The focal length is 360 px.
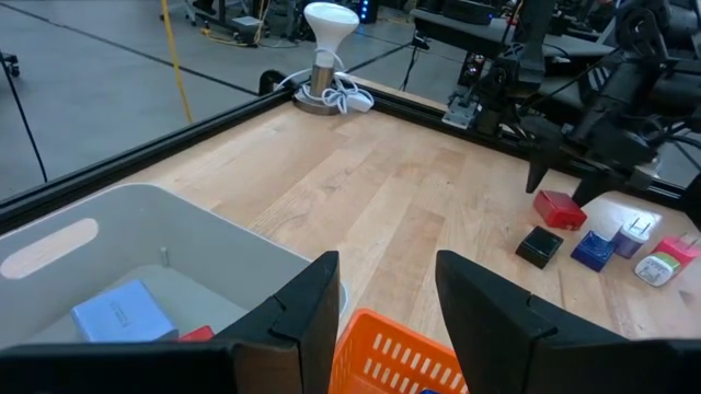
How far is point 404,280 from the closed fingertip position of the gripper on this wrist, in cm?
25.3

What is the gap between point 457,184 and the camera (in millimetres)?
529

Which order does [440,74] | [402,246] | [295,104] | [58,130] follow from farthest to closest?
1. [440,74]
2. [58,130]
3. [295,104]
4. [402,246]

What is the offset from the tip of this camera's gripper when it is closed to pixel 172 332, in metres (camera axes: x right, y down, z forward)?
(-0.130, 0.068, 0.124)

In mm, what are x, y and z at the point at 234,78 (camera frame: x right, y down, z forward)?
(-1035, -1072, 3093)

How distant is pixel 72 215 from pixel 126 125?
2.269 m

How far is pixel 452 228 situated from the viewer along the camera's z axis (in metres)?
0.438

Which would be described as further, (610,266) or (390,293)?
(610,266)

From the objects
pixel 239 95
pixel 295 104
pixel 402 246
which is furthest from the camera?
pixel 239 95

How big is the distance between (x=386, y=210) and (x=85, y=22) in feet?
15.263

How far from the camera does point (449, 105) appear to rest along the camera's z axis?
77.1 centimetres

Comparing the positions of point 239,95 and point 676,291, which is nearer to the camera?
point 676,291

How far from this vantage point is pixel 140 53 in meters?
3.220

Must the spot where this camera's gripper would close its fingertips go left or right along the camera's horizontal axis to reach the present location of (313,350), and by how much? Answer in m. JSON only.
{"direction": "left", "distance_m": 0.018}

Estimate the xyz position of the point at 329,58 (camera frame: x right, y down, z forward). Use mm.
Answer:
(-43, -251, 625)

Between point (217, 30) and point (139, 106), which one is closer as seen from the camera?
point (139, 106)

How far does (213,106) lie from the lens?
2558 millimetres

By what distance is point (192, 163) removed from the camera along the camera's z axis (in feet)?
1.479

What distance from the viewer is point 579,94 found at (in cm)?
83.2

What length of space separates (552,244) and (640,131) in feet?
0.556

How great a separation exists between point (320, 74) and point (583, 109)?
418 millimetres

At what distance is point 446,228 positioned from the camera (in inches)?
17.13

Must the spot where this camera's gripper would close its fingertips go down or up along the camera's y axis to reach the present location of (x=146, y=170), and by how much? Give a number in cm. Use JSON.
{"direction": "up", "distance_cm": 5.6}

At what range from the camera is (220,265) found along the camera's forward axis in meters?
0.278

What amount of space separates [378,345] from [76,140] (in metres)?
2.286

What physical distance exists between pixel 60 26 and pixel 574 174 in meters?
4.583

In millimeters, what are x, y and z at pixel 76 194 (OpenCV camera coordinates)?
(-283, -7, 359)
